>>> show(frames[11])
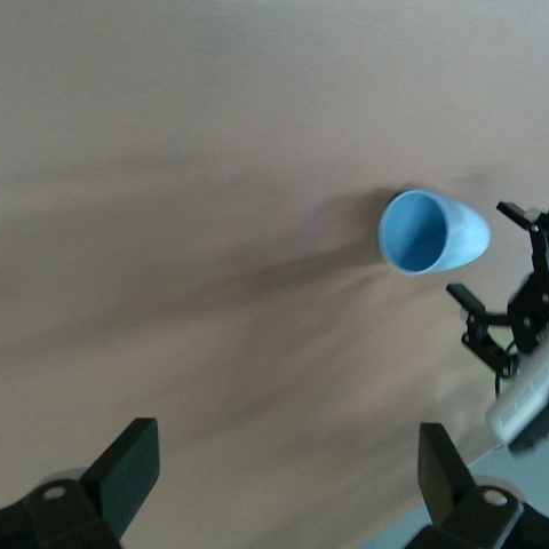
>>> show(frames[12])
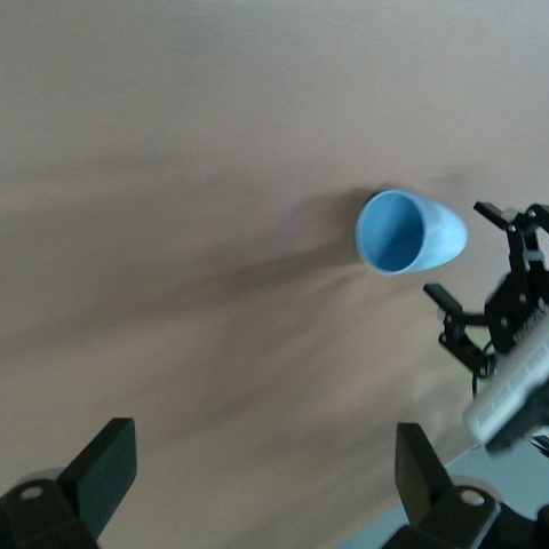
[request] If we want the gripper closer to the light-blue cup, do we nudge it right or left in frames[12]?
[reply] right
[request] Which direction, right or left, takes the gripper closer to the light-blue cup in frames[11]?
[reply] right
